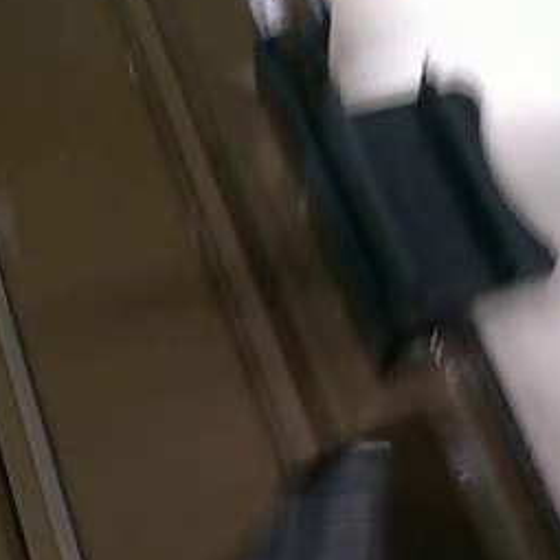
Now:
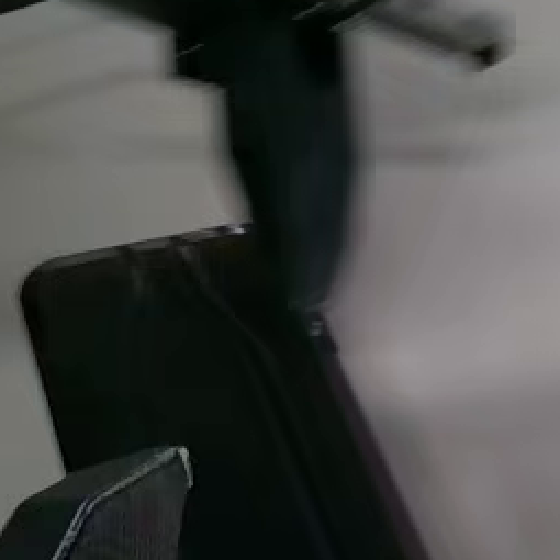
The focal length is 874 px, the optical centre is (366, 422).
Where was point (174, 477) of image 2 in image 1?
on the gripper
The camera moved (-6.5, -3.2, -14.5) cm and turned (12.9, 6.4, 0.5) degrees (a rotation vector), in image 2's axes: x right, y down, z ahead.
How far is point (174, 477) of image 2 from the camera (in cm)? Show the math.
In image 1: it moves with the camera, so can't triangulate
Estimated depth ≈ 9.9 cm
